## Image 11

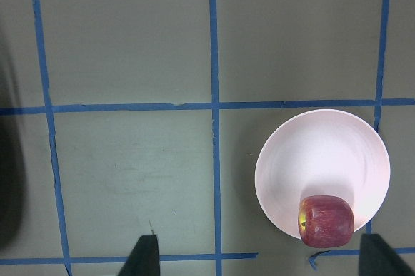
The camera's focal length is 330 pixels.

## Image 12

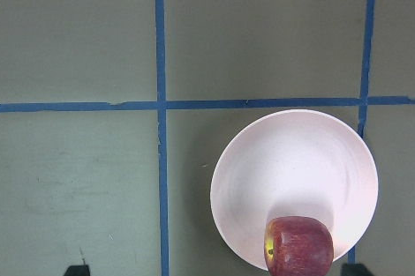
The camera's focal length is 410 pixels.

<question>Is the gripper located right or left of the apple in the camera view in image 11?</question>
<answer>Left</answer>
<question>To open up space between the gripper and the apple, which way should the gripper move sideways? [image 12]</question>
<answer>Left</answer>
